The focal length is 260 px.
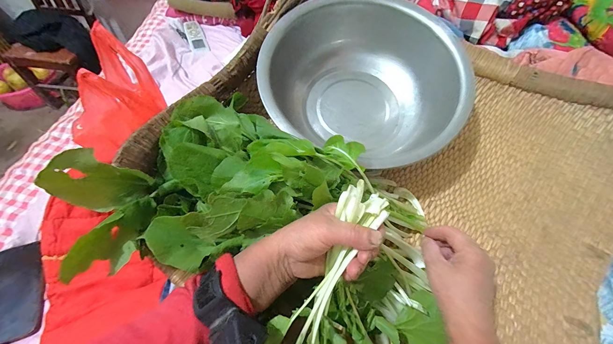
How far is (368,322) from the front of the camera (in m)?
0.310

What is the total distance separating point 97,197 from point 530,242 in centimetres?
57.0

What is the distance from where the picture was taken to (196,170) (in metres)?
0.305

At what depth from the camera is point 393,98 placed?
0.514 metres

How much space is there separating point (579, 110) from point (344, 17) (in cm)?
43.5

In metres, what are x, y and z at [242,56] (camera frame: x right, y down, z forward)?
(-0.104, -0.186, 0.424)

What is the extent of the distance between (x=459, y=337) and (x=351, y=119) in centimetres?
37.2

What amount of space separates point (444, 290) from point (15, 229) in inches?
29.01

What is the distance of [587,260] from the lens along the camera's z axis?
1.161ft

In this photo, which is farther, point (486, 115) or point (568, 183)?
point (486, 115)

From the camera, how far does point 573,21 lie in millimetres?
671

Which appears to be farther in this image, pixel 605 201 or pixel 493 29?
pixel 493 29

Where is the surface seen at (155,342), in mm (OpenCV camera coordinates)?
(-135, 152, 234)

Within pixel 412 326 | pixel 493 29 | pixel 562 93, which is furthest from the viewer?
pixel 493 29

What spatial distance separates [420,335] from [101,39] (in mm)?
625

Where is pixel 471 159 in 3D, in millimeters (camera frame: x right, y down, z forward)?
(294, -23, 466)

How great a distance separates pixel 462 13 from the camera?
2.309 ft

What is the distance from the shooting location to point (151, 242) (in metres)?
0.262

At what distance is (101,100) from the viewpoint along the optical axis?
0.423m

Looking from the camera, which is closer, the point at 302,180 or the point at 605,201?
the point at 302,180

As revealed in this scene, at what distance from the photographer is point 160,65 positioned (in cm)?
75.0

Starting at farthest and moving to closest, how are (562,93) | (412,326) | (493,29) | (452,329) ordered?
(493,29) > (562,93) > (412,326) > (452,329)

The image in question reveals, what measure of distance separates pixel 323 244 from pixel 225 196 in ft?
0.374
